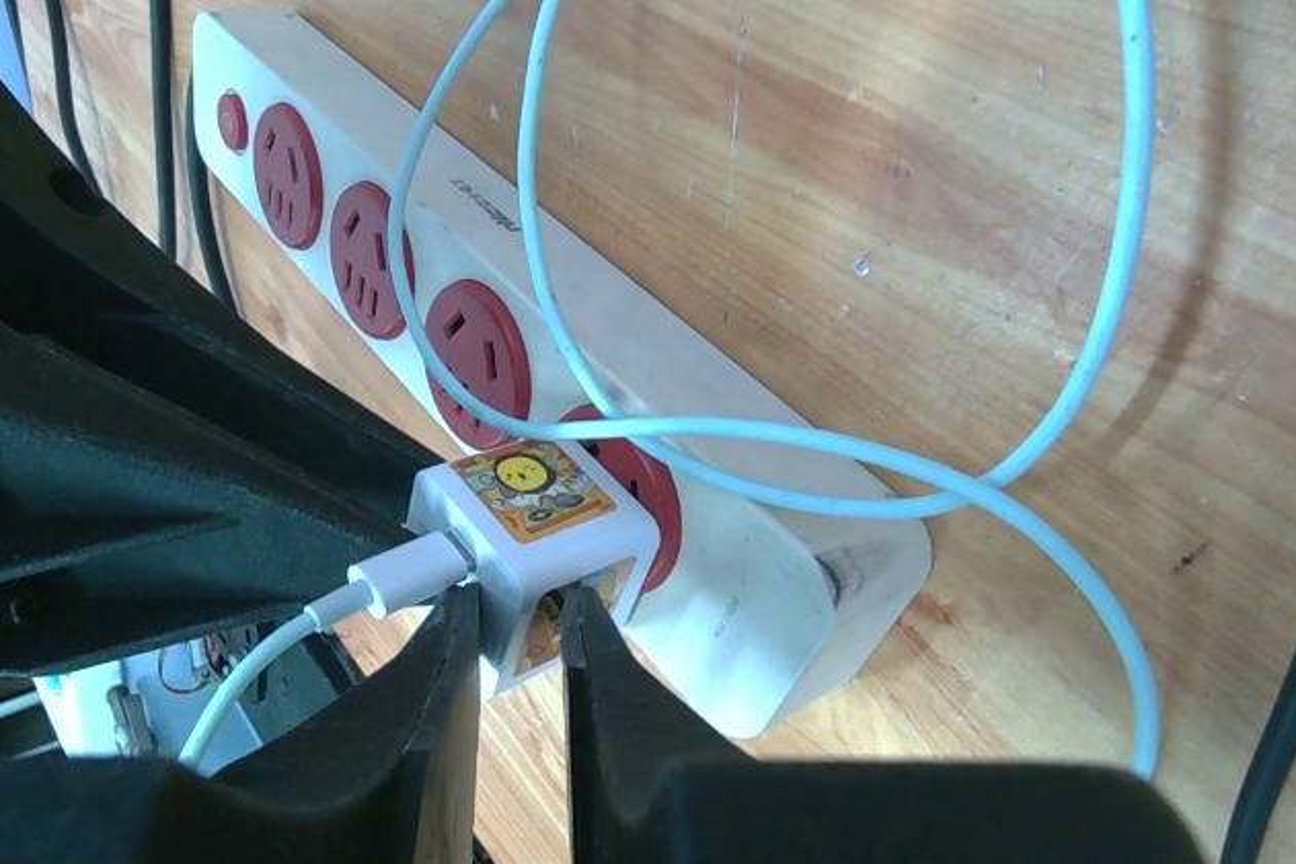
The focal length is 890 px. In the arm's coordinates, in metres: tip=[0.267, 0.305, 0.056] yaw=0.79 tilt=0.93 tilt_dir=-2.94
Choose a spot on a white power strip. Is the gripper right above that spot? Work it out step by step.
White power strip: pixel (758, 624)
Spot straight below the gripper: (531, 603)
Error right in the picture ~ 0.028 m
Error up in the picture ~ -0.002 m
Picture right, in the arm's axes = (cos(yaw), sin(yaw)) = (cos(0.79), sin(0.79)) = (0.704, 0.710)
Picture up, in the arm's axes = (-sin(yaw), cos(yaw)) = (-0.710, 0.704)
Move = error right * picture right + error up * picture up = 0.028 * (0.704, 0.710) + (-0.002) * (-0.710, 0.704) = (0.021, 0.018) m
Goal = tip + move = (0.267, 0.305) + (0.021, 0.018) = (0.288, 0.323) m
Length of the move = sqrt(0.021**2 + 0.018**2) = 0.028 m
Lined up (within 0.02 m)? 0.028 >= 0.02, so no
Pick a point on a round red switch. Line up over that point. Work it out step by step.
Round red switch: pixel (233, 118)
Spot straight below the gripper: (531, 603)
Error right in the picture ~ -0.164 m
Error up in the picture ~ 0.074 m
Picture right, in the arm's axes = (cos(yaw), sin(yaw)) = (cos(0.79), sin(0.79)) = (0.704, 0.710)
Picture up, in the arm's axes = (-sin(yaw), cos(yaw)) = (-0.710, 0.704)
Move = error right * picture right + error up * picture up = -0.164 * (0.704, 0.710) + 0.074 * (-0.710, 0.704) = (-0.168, -0.064) m
Goal = tip + move = (0.267, 0.305) + (-0.168, -0.064) = (0.099, 0.241) m
Length of the move = sqrt((-0.168)**2 + (-0.064)**2) = 0.180 m
Already lined up (within 0.02 m)? 0.180 >= 0.02, so no
